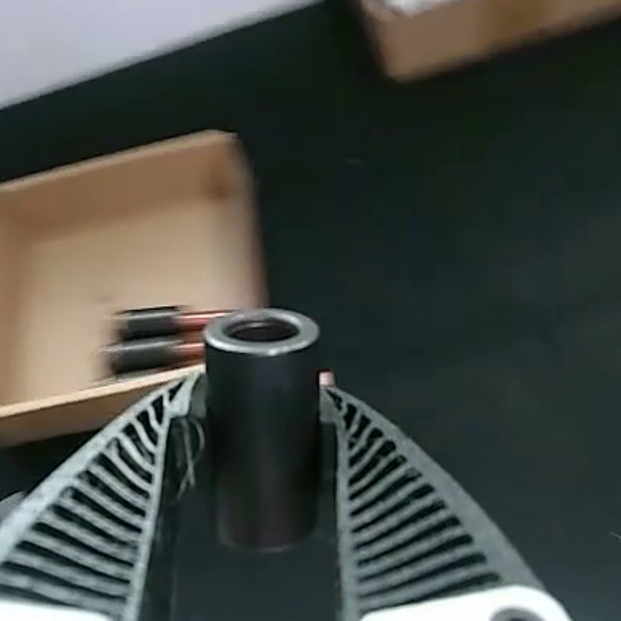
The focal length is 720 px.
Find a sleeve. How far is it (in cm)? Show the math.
Pixel: (262, 460)
Endpoints: (260, 310), (269, 551)
Size in the image = √((269 − 260)² + (551 − 310)²) = 241 px
Real size ≈ 4.2 cm
Depth = focal length × real size / size in the image = 720 × 4.2 / 241 = 12.5 cm
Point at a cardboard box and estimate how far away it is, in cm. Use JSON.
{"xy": [77, 268], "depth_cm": 46.6}
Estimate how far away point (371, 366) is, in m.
0.37
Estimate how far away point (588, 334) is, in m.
0.35
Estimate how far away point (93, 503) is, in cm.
10.0
